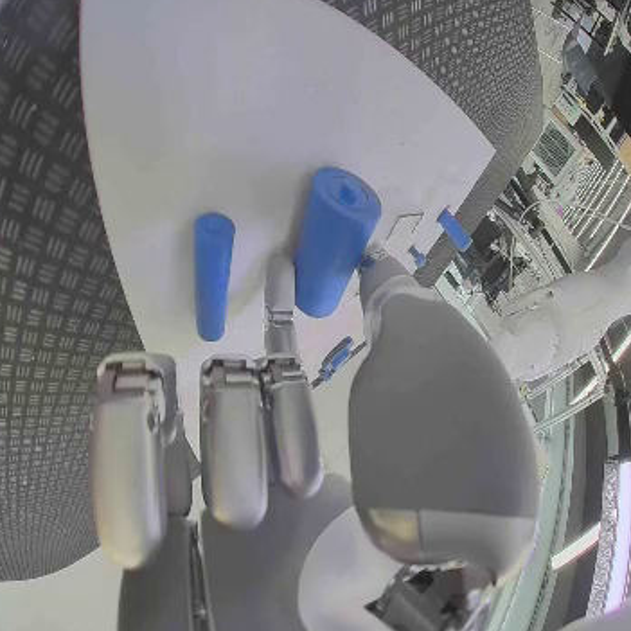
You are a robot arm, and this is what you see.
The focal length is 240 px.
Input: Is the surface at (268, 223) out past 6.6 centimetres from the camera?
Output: yes
